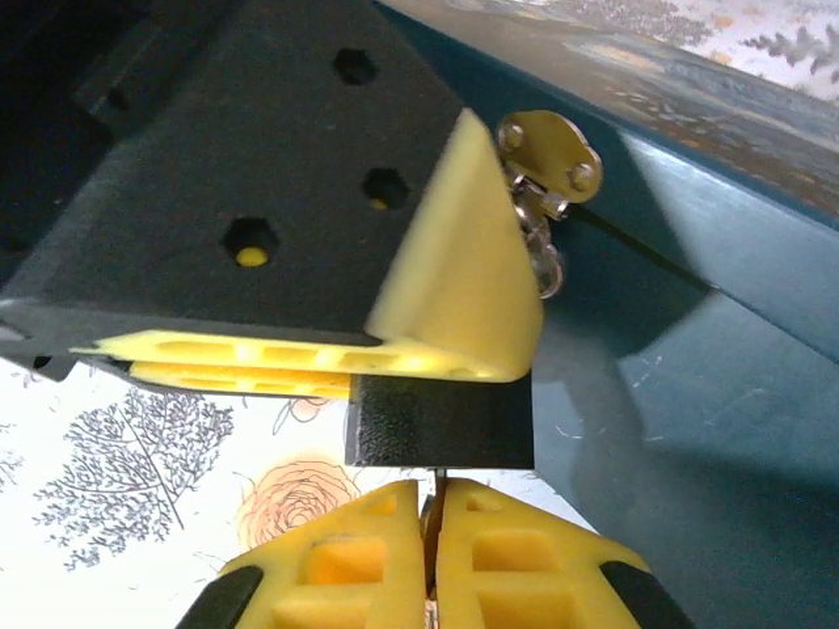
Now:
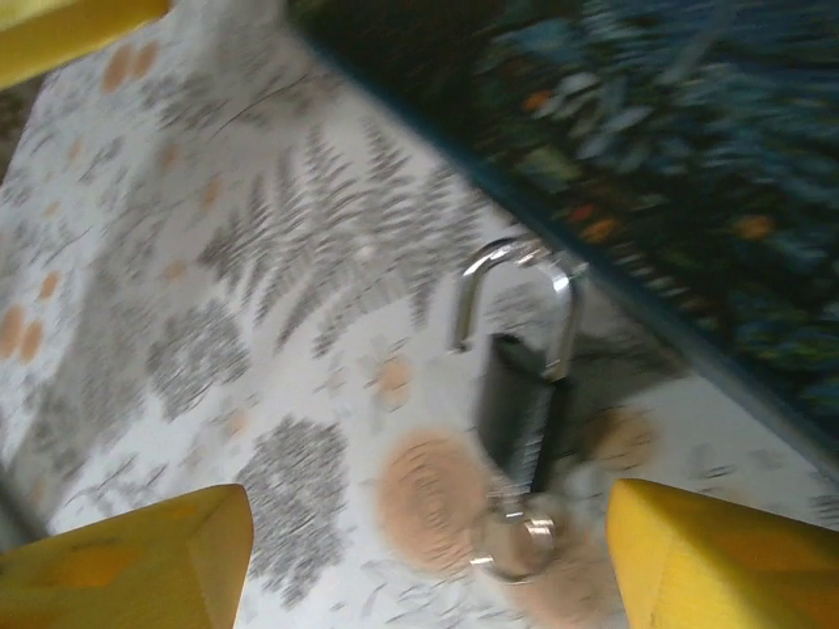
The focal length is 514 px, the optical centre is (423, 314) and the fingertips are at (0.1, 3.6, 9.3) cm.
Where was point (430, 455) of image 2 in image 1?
[318, 473]
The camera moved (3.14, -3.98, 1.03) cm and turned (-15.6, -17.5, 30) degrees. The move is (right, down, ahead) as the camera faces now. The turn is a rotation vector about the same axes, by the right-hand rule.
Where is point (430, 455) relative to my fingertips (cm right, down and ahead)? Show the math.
Same point in image 1: (318, 473)
Lens distortion: small
With the camera's turn undone = (318, 473) rotated by (15.6, 17.5, -30) degrees = (526, 323)
Parallax in y = 323 - 455 = -132 px
Pixels from centre = 323 - 314 = 9 px
Depth = (focal length * move down - pixels from centre * move ahead) / parallax = (514 * (-3.98) - 9 * 1.03) / (-132) = (-2045.72 - 9.27) / (-132) = -2054.99 / (-132) = 15.6 cm
Right of the camera = (x - centre x) * depth / focal length = (430 - 423) * 15.6 / 514 = 0.2 cm
Down from the camera = (y - centre y) * depth / focal length = (455 - 314) * 15.6 / 514 = 4.3 cm
From the fingertips = (right, down, depth) - fingertips = (0.2, 4.3, 15.6) - (0.1, 3.6, 9.3) = (0.1, 0.7, 6.3) cm
Is that point where the fingertips would close? no
